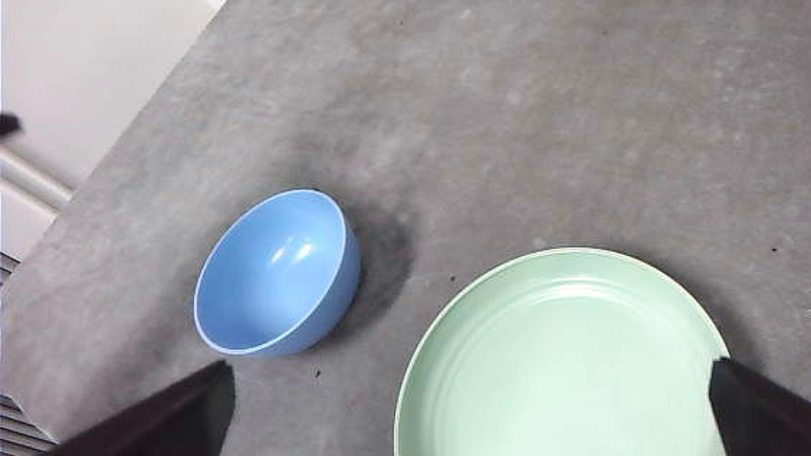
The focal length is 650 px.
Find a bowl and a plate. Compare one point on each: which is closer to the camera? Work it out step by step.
Bowl: at (276, 286), depth ~ 53.0 cm
Plate: at (557, 445), depth ~ 37.2 cm
Comparison: 37.2 < 53.0
Closer to the camera: plate
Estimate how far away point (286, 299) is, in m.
0.523
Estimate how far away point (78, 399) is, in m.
0.579
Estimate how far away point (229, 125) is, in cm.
71.4
